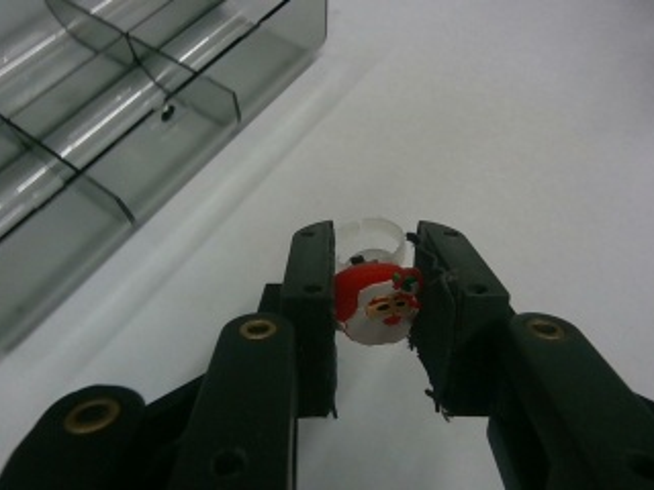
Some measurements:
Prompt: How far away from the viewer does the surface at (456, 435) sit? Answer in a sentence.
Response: The depth of the surface at (456, 435) is 139 mm.

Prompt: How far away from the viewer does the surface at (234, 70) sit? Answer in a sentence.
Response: The depth of the surface at (234, 70) is 162 mm.

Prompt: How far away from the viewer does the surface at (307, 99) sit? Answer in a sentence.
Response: The depth of the surface at (307, 99) is 204 mm.

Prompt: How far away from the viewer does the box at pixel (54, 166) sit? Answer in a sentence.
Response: The depth of the box at pixel (54, 166) is 182 mm.

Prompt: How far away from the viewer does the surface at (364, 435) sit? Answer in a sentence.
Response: The depth of the surface at (364, 435) is 140 mm.

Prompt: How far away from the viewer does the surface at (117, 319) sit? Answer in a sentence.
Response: The depth of the surface at (117, 319) is 157 mm.

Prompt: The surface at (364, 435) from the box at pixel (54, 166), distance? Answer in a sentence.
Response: Measured in 3D, the distance from the surface at (364, 435) to the box at pixel (54, 166) is 160 mm.

